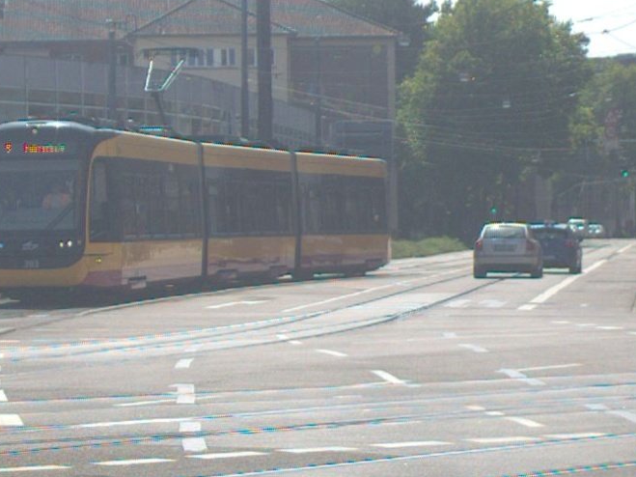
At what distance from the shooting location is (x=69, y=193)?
62.1 m

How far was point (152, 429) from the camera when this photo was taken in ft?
74.7

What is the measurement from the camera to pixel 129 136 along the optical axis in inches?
2421

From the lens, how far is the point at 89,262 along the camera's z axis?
60.3 metres

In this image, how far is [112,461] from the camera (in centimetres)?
2002

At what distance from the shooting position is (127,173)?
6185 cm

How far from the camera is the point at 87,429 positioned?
75.0 ft

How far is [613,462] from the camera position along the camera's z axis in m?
19.4

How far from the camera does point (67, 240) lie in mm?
60454
